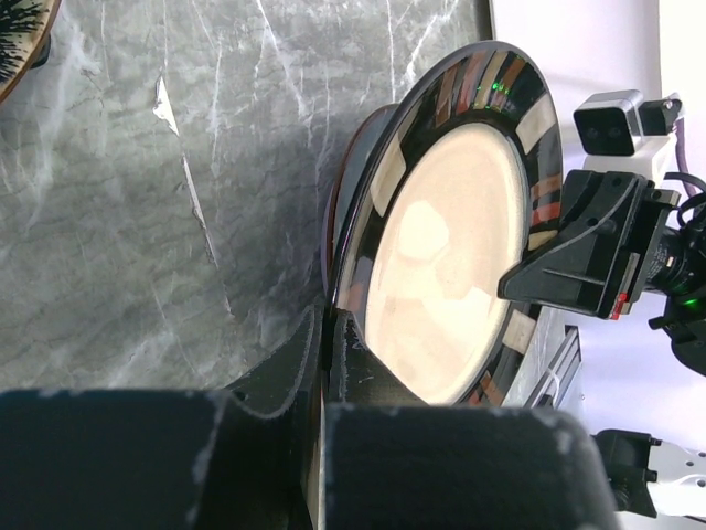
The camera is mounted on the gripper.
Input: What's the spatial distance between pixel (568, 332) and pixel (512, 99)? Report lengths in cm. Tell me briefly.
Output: Just about 66.8cm.
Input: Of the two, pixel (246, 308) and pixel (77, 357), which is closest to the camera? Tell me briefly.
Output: Pixel (77, 357), it seems.
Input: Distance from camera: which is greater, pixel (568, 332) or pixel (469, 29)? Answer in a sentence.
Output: That's pixel (568, 332).
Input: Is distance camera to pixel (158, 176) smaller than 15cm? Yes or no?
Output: no
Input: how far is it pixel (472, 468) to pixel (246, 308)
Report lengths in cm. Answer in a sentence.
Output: That's roughly 22.9cm.
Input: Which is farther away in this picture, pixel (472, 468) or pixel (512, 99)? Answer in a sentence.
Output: My answer is pixel (512, 99).
